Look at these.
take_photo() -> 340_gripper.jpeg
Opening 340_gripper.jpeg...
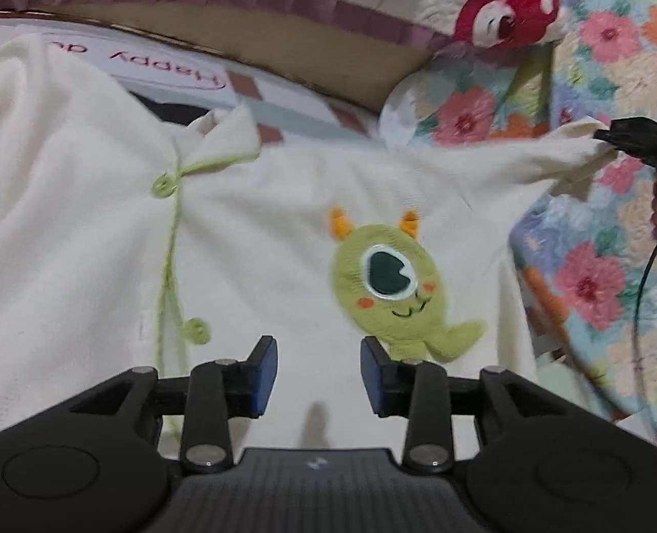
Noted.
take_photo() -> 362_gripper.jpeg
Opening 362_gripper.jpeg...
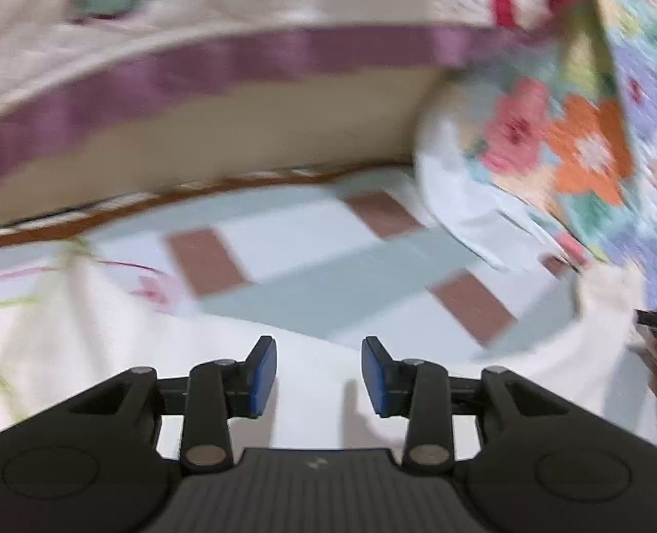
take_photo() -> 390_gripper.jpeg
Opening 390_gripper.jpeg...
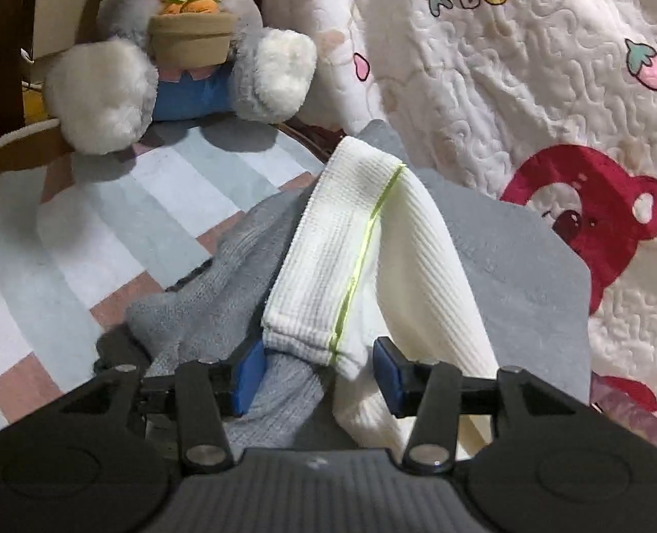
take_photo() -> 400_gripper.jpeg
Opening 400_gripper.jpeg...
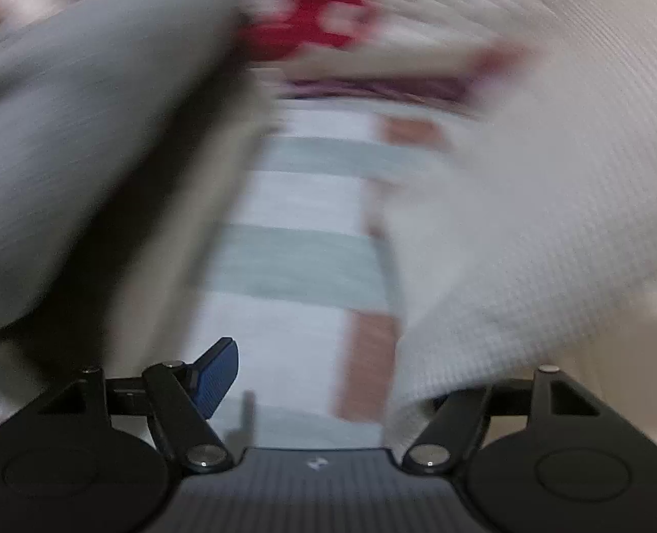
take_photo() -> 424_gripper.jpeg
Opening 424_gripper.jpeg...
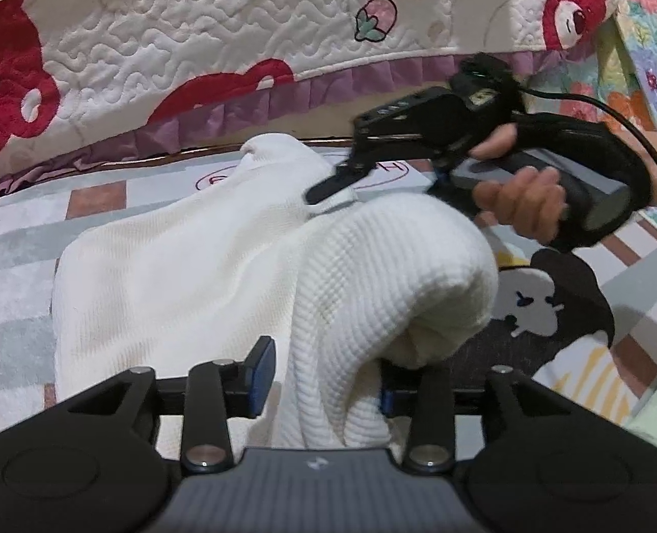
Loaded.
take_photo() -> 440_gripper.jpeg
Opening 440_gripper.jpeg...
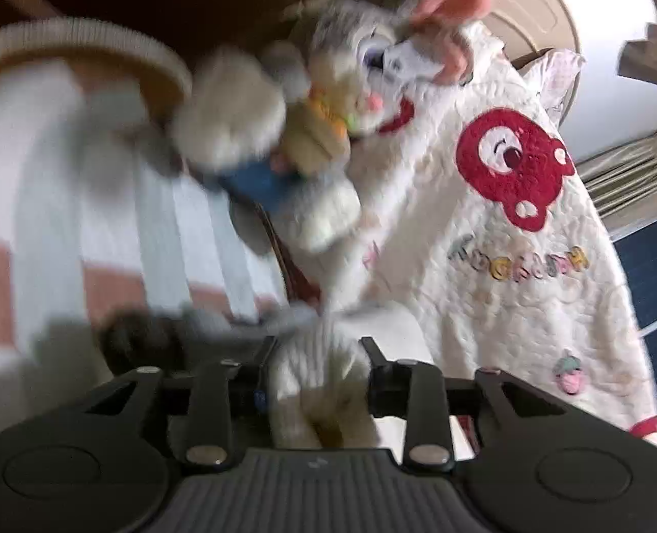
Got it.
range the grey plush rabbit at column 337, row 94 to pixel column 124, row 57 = 0.287 metres
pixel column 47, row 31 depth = 0.128 metres
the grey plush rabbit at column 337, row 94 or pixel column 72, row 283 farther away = the grey plush rabbit at column 337, row 94
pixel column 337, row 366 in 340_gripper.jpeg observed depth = 0.245 metres
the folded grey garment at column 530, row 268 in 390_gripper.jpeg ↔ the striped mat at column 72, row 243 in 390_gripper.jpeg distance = 0.399 metres
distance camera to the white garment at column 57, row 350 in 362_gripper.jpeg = 0.184 metres
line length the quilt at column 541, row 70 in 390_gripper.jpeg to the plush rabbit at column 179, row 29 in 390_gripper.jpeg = 0.392 metres
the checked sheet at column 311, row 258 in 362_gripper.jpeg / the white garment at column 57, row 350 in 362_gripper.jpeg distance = 0.204 metres
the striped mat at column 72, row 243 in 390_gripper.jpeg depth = 0.297 metres
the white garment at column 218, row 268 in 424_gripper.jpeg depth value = 0.268 metres
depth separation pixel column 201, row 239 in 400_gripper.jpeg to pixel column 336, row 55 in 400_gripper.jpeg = 0.155 metres
